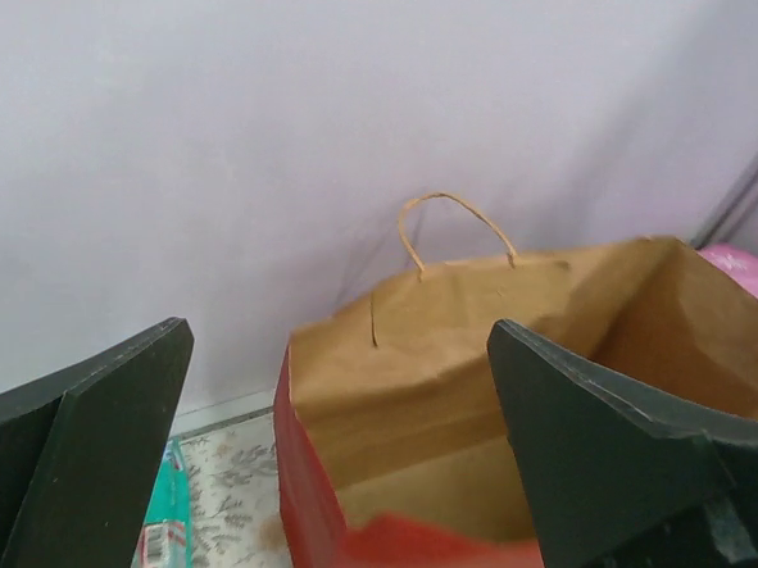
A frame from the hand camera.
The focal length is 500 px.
Euclidean distance to the bag seen at (394,451) from fingertips:
357 millimeters
